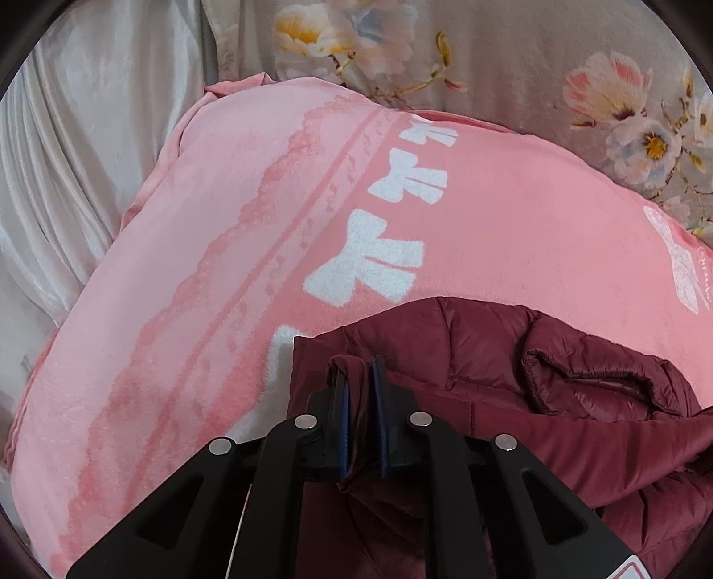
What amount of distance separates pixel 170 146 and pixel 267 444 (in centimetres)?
50.8

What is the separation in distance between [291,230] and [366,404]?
0.220 m

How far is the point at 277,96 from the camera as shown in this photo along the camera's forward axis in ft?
1.153

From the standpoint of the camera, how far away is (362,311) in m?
0.223

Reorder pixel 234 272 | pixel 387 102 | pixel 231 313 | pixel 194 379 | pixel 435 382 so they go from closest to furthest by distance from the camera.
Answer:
pixel 435 382, pixel 194 379, pixel 231 313, pixel 234 272, pixel 387 102

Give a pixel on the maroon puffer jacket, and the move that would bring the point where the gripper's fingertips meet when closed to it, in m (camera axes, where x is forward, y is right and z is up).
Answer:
[490,387], offset (0.032, 0.089, -0.024)

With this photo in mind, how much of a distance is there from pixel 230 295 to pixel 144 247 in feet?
0.545

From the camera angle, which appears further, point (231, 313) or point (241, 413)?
point (231, 313)

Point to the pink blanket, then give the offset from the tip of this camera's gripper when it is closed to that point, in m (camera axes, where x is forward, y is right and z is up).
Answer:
(223, 267), offset (0.120, -0.133, 0.066)

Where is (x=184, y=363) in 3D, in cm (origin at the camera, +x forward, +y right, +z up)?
(19.2, -14.3, -5.3)

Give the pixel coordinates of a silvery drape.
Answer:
[80, 156]

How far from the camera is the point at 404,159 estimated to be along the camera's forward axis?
34.5cm

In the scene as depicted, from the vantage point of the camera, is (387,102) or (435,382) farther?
(387,102)

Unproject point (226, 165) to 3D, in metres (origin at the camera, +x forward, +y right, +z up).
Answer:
(0.307, -0.174, 0.178)

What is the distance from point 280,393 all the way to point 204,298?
0.120m

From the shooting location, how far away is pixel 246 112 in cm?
33.3

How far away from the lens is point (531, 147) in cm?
36.6

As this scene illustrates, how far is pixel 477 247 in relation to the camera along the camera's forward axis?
10.61 inches

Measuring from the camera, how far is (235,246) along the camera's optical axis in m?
0.265

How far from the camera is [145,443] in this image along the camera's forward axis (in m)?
0.150
